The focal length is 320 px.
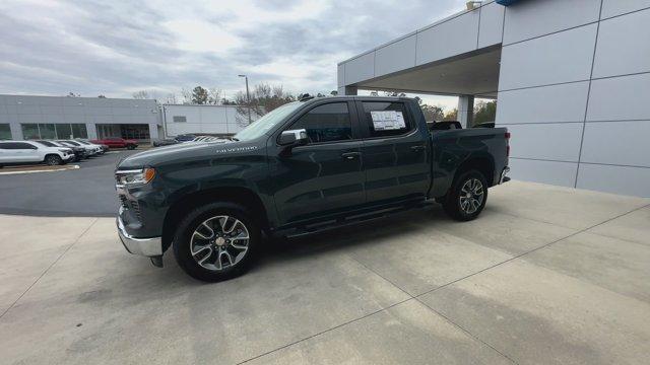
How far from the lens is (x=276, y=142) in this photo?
11.8 feet

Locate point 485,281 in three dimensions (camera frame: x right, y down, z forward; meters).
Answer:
(1.65, 1.02, 3.27)

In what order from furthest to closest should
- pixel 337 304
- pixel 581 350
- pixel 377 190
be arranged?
pixel 377 190, pixel 337 304, pixel 581 350

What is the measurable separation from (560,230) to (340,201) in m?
3.45

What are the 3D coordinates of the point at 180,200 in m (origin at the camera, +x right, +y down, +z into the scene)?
(-1.47, 0.18, 3.22)

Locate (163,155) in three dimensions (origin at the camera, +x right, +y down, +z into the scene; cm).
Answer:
(-161, -27, 317)

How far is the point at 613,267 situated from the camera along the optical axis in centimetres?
353

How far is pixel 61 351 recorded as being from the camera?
2.45m

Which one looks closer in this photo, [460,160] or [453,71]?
[460,160]

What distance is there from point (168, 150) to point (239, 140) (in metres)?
0.78

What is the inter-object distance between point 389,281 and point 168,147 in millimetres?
2970

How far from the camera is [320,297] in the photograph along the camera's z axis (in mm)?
3084

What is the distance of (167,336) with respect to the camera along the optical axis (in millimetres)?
2586

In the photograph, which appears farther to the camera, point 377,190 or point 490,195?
point 490,195

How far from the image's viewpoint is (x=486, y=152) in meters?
5.21

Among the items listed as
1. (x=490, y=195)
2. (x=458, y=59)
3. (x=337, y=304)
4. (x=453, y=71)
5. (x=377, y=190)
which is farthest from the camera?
(x=453, y=71)

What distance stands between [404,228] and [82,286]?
13.9ft

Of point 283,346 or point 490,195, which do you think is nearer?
point 283,346

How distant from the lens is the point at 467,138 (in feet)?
16.2

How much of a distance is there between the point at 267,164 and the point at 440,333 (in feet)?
7.54

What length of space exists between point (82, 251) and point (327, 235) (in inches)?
139

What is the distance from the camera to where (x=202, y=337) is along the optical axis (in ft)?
8.40

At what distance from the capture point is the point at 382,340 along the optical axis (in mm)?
2439
